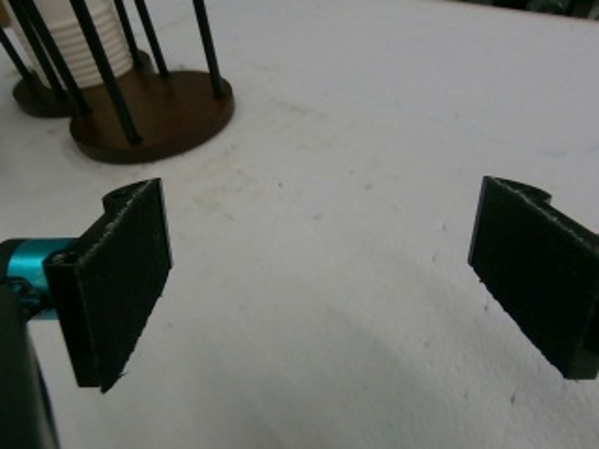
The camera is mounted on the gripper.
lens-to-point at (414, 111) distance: 253 mm.
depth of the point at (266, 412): 128 mm.
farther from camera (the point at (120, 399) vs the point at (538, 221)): The point at (120, 399).
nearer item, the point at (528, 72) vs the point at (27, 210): The point at (27, 210).
